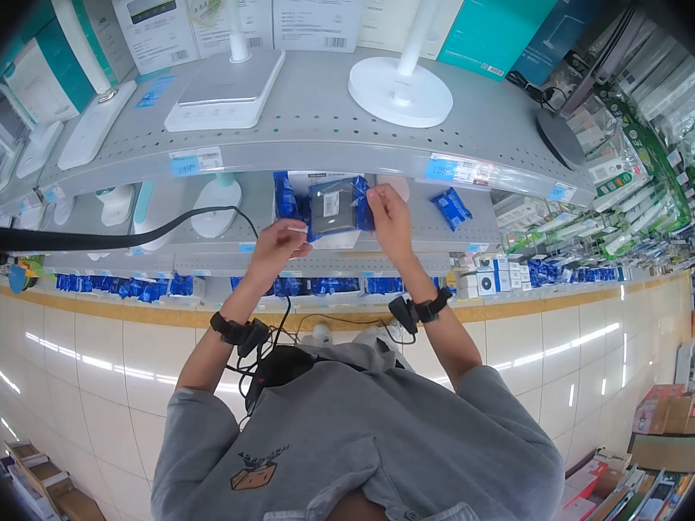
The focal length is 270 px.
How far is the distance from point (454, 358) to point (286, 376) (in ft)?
1.01

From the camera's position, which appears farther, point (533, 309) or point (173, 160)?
point (533, 309)

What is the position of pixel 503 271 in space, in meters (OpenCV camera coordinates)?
(0.955, 0.062, 1.446)

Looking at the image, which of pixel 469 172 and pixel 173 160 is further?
pixel 469 172

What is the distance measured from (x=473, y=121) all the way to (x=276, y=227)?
0.38m

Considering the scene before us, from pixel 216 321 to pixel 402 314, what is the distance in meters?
0.31

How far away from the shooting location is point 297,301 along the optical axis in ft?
4.29

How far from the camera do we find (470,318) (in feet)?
5.25

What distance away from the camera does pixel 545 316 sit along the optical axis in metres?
1.65

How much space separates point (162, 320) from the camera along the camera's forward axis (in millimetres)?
1390

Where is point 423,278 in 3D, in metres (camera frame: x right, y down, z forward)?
(0.124, 0.029, 0.424)

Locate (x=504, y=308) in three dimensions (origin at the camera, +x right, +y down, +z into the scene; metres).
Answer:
(1.069, 0.325, 1.586)

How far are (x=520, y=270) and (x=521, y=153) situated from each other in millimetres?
1347

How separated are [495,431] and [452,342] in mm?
191

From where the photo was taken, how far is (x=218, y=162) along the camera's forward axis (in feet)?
1.03

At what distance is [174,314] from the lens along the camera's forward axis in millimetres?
1380

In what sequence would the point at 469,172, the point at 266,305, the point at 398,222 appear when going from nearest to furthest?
the point at 469,172 → the point at 398,222 → the point at 266,305

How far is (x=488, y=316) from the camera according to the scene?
159.7cm

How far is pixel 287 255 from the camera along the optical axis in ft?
1.41

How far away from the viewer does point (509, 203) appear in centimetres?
77.6

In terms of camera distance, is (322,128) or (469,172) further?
(469,172)

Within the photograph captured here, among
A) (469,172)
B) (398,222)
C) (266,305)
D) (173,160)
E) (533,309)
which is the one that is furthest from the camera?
(533,309)

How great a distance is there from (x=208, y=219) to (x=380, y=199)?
0.50m
